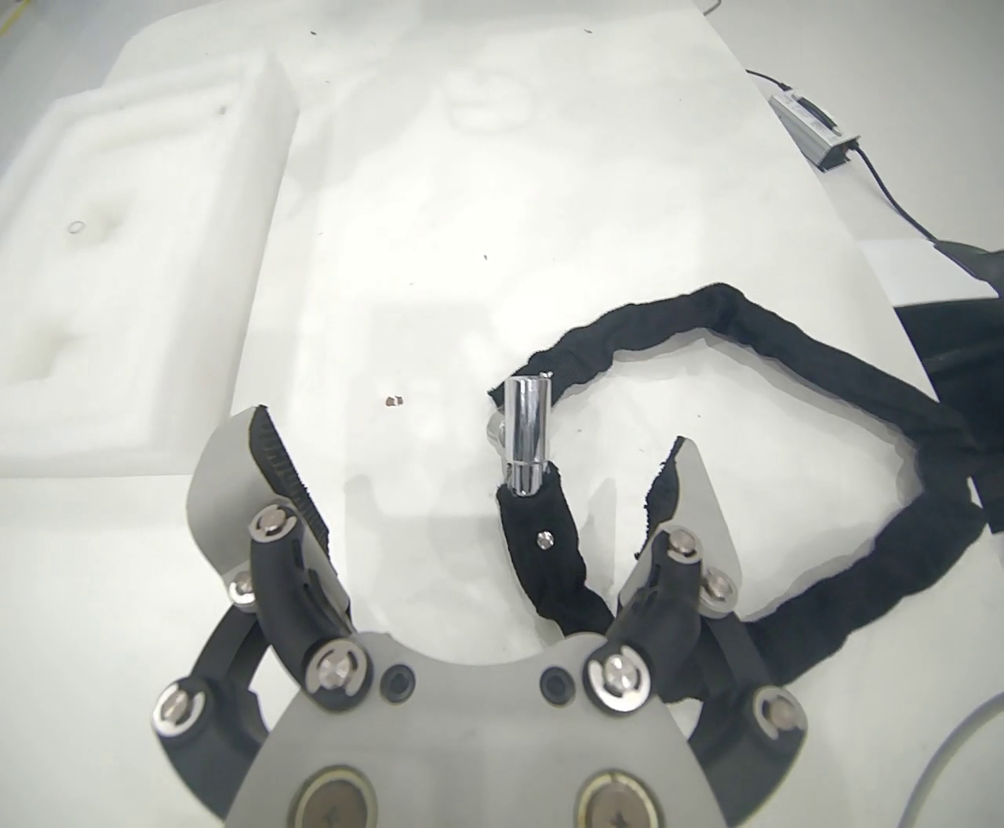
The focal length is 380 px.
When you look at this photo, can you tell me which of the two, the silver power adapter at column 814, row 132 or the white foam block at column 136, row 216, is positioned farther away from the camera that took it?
the silver power adapter
